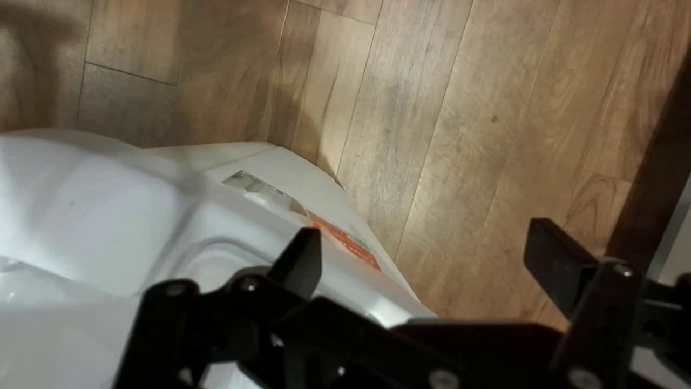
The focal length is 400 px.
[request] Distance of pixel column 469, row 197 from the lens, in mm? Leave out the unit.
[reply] 756
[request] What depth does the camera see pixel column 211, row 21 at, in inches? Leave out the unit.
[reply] 26.0
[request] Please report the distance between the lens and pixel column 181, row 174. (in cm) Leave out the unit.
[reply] 15.9
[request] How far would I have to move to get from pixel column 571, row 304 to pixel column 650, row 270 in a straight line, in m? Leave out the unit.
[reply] 0.754
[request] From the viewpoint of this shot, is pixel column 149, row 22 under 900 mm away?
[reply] yes
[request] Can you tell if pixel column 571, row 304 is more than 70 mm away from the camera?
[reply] yes
